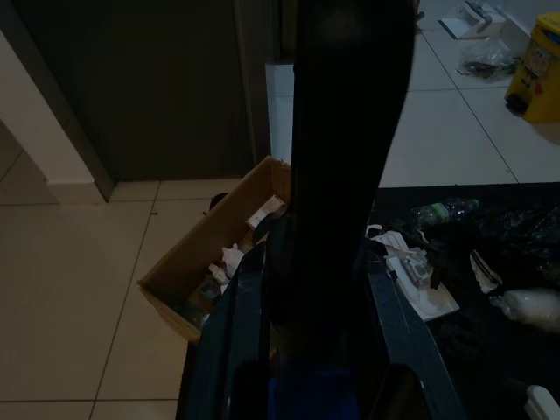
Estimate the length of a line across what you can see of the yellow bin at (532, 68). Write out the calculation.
Real size ≈ 26.1 cm
Edges: (532, 31), (532, 122)
Apparent size = 122 − 31 = 91 px
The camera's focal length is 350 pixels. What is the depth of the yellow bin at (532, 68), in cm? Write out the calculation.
Distance = focal length × real size / apparent size = 350 × 26.1 / 91 = 100.4 cm
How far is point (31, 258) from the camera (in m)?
0.83
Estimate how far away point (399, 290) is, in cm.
7.2
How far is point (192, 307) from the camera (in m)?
0.68
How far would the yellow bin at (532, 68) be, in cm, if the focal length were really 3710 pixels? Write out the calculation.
Distance = focal length × real size / apparent size = 3710 × 26.1 / 91 = 1064.1 cm
